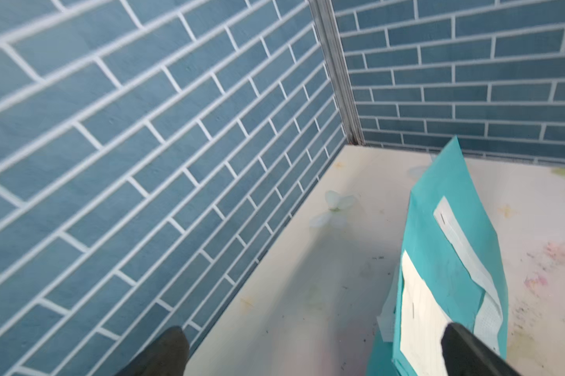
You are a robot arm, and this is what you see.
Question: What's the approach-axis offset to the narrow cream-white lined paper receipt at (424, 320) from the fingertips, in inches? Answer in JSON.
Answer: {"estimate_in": 2.5}

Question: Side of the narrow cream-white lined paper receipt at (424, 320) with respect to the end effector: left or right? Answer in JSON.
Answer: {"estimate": "right"}

